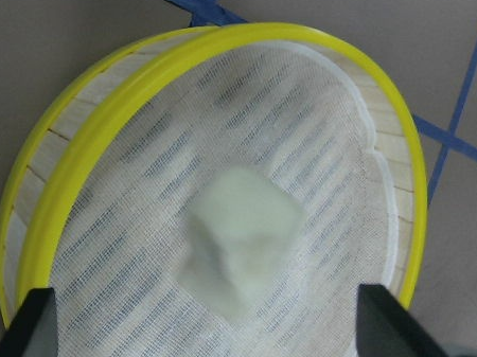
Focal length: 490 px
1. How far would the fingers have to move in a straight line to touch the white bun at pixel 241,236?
~91 millimetres
